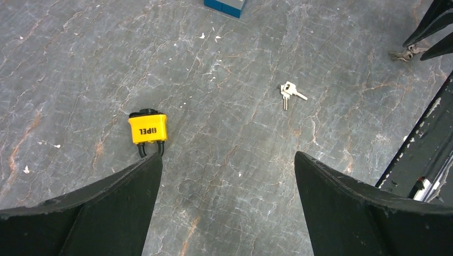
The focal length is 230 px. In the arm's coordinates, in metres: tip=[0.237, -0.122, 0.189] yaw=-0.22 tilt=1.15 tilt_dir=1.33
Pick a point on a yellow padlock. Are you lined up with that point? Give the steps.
Yellow padlock: pixel (148, 129)
Where the gripper would land if lowered vertically: (224, 175)
Offset right in the image ≈ -0.101 m
Offset up in the image ≈ 0.059 m
Image right, in the arm's axes = (cos(yaw), sin(yaw)) = (cos(-0.22), sin(-0.22)) = (0.976, -0.218)
Image up, in the arm's axes = (-sin(yaw), cos(yaw)) = (0.218, 0.976)
Move = offset right × image right + offset up × image up = -0.101 × (0.976, -0.218) + 0.059 × (0.218, 0.976) = (-0.086, 0.080) m
Target = tip + move = (0.237, -0.122) + (-0.086, 0.080) = (0.151, -0.042) m
Length of the move = √((-0.086)² + 0.080²) = 0.117 m
Lined up (within 0.02 m)? 0.117 ≥ 0.02, so no
